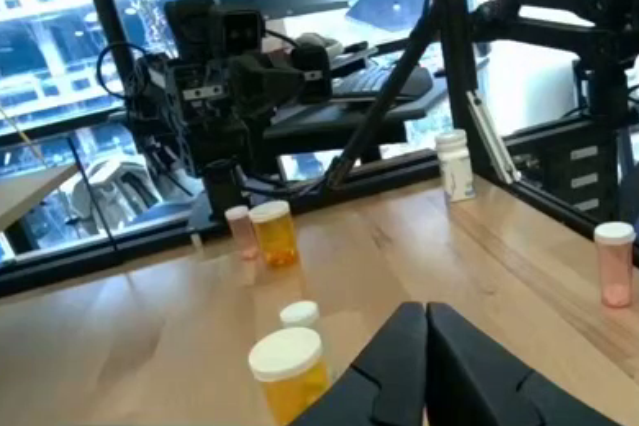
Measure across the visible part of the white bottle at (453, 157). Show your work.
Physical size ~ 8.7 cm
Endpoints: (449, 132), (461, 200)
Size in pixels = sqrt((461 - 449)**2 + (200 - 132)**2) = 69 px
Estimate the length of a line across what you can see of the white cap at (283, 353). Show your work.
Physical size ~ 4.4 cm
Endpoints: (249, 365), (319, 342)
Size in pixels = sqrt((319 - 249)**2 + (365 - 342)**2) = 74 px
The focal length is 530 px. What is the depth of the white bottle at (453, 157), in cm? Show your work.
Distance = focal length * physical size / size in pixels = 530 * 8.7 / 69 = 66.8 cm
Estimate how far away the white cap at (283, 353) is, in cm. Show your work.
Distance = focal length * physical size / size in pixels = 530 * 4.4 / 74 = 31.5 cm
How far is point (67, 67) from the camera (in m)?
2.078
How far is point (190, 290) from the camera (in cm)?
59.8
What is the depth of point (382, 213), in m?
0.694
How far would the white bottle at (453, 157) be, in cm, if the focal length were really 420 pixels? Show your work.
Distance = focal length * physical size / size in pixels = 420 * 8.7 / 69 = 53.0 cm
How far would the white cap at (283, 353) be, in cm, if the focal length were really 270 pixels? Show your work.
Distance = focal length * physical size / size in pixels = 270 * 4.4 / 74 = 16.1 cm
